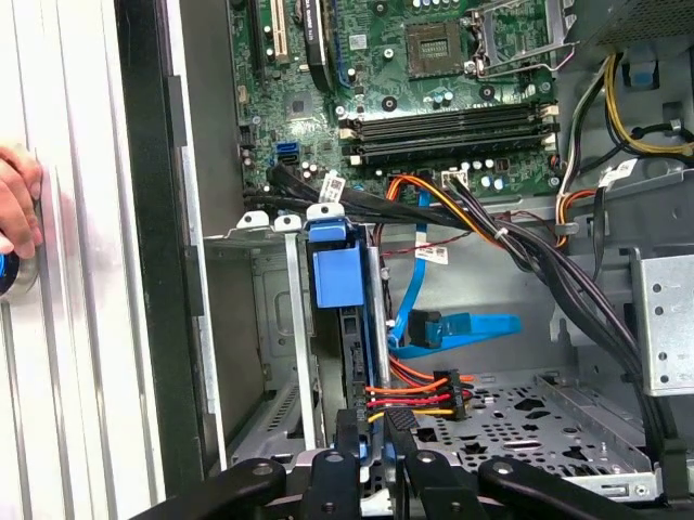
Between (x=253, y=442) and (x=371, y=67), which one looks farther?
(x=371, y=67)

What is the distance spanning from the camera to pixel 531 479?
104 millimetres

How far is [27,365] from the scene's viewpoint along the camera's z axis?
1.240ft

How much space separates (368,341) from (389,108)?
203 millimetres

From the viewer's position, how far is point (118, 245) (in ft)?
1.214

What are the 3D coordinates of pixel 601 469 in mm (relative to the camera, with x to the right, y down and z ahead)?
(125, 100, 207)

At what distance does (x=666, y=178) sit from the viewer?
204mm

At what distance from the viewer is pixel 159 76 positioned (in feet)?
0.606

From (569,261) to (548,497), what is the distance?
192 mm

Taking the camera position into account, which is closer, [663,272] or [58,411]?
[663,272]

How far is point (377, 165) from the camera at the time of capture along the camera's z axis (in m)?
0.331

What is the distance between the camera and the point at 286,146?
0.333 metres

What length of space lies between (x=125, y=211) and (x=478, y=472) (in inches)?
14.02

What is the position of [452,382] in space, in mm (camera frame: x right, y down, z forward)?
(52, 57, 207)

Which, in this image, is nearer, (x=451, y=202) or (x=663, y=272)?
(x=663, y=272)

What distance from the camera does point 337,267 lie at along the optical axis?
19.8 cm

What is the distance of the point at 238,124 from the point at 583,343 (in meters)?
0.298

